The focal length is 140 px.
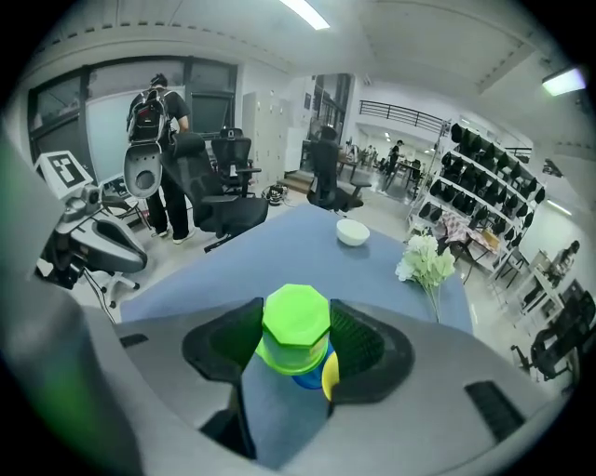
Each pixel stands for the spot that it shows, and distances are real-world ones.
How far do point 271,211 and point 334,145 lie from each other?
4.441 ft

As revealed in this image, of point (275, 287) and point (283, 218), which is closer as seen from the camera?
point (275, 287)

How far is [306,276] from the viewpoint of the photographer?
305mm

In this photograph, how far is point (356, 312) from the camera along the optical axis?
2.68 inches

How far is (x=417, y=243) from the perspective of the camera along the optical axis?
283 mm

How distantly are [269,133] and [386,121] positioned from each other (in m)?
3.944

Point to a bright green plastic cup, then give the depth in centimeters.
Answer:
[296,328], 8.4 centimeters

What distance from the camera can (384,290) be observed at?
28.3cm

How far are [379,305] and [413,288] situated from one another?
13.1 cm

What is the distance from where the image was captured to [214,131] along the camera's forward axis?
85.69 inches

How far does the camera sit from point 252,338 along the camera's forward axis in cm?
7.9

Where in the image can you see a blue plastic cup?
(308, 381)

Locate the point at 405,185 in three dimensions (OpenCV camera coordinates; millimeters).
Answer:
(3072, -1356, 3301)

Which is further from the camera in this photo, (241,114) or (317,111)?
(317,111)

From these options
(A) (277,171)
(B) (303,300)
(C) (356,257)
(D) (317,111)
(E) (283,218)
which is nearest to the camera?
(B) (303,300)

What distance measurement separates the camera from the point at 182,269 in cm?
26.9

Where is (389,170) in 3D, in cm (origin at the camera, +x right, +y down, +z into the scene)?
(271.5, -184.3, 349.8)

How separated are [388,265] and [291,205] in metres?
2.082

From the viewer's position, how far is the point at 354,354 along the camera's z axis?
2.54 inches
